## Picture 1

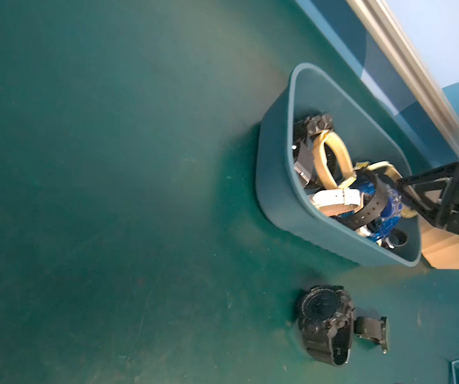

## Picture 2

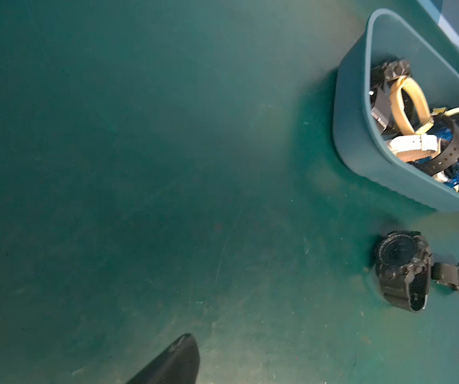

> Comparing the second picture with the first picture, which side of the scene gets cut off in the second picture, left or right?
Right.
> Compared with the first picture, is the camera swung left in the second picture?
Yes.
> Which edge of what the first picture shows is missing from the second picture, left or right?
Right.
